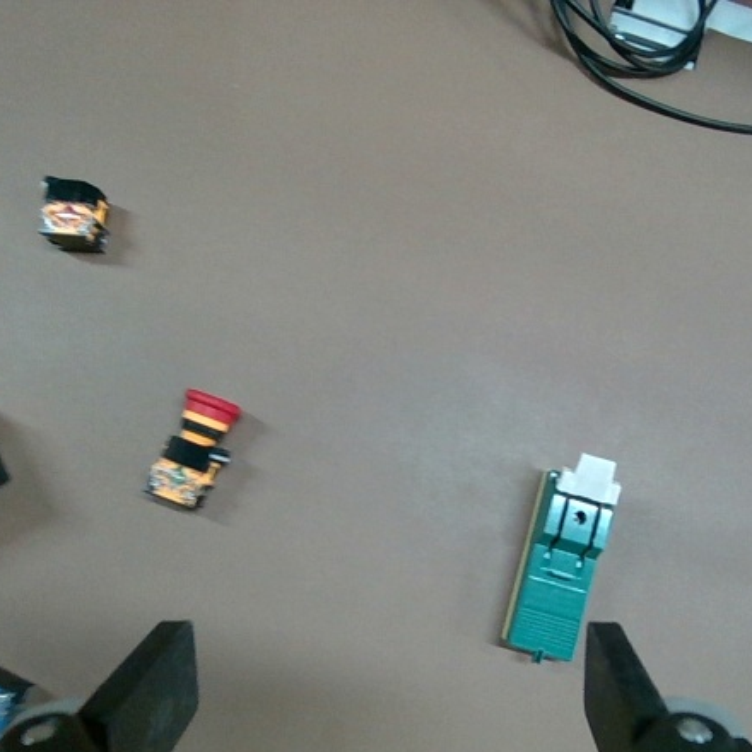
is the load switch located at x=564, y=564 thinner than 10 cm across Yes
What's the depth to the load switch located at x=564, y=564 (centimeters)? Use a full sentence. In camera coordinates, the load switch located at x=564, y=564 has a depth of 43.3 cm.
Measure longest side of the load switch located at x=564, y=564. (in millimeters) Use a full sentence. The actual length of the load switch located at x=564, y=564 is close to 138 mm.
